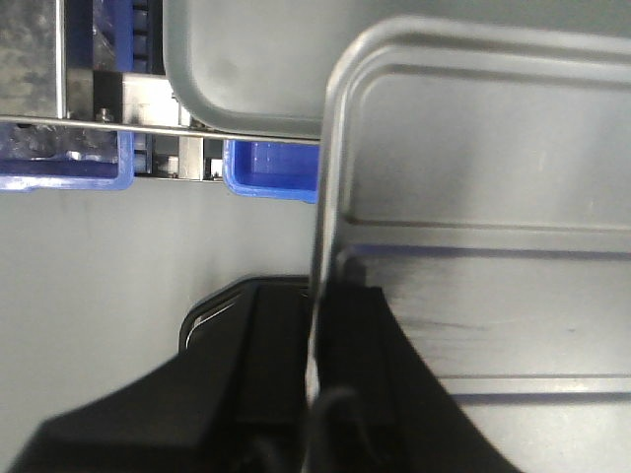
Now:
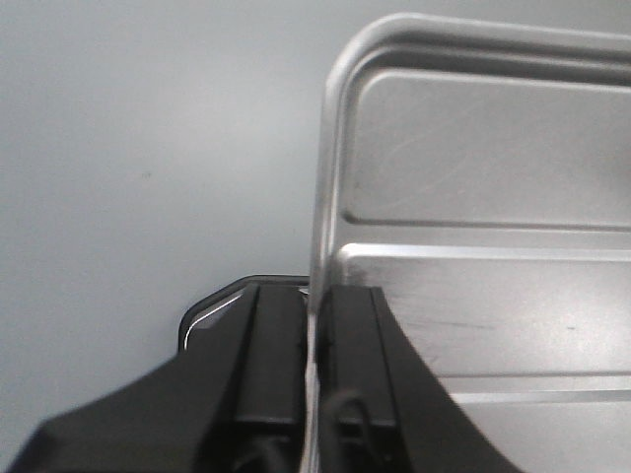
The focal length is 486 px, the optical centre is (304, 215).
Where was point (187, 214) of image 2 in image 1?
[187, 216]
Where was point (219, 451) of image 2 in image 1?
on the gripper
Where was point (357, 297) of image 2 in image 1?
on the gripper
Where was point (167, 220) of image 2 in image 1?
[167, 222]
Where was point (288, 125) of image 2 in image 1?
hidden
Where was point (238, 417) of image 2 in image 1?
on the gripper
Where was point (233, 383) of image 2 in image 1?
on the gripper
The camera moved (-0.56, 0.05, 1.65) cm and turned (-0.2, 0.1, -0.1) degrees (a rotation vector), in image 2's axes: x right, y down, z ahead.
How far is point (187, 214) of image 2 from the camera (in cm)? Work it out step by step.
In image 1: (187, 216)
Lens distortion: small
With the camera's turn undone = (187, 216) rotated by (0.2, -0.1, 0.1) degrees = (186, 214)
Parallax in x = 186 - 187 = -1 px, too small to triangulate
Depth by eye: about 94.7 cm
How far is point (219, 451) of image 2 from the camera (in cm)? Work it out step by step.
In image 1: it moves with the camera, so can't triangulate
Depth by eye: about 7.3 cm
